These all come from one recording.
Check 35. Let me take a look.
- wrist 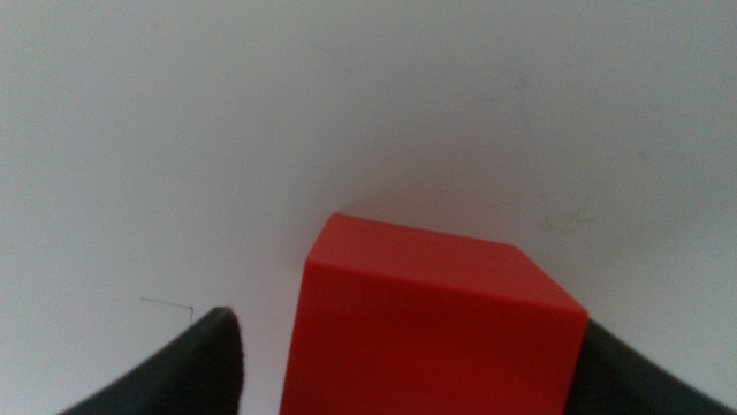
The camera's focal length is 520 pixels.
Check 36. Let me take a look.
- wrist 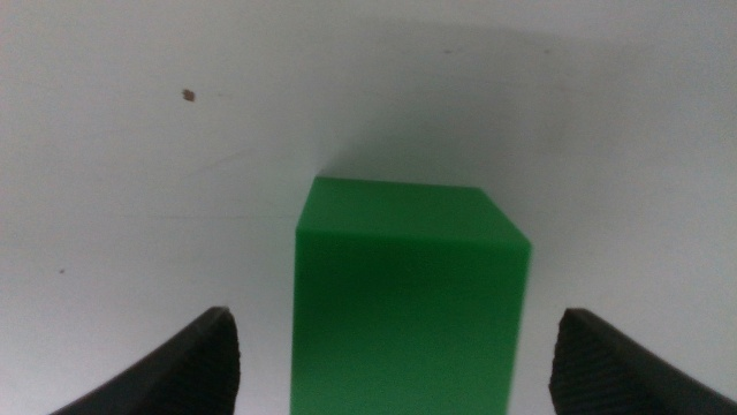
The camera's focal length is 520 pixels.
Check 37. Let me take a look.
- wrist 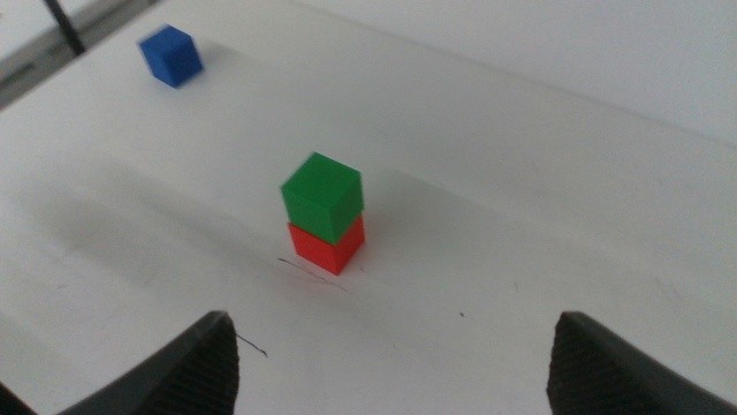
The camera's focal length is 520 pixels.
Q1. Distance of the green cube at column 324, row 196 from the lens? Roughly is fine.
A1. Approx. 40 cm.

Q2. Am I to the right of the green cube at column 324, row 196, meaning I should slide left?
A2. Yes.

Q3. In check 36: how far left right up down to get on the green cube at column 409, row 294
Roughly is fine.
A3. Right: 0 cm and up: 1 cm.

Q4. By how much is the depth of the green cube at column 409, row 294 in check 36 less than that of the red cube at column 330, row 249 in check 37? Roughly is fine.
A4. 34 cm.

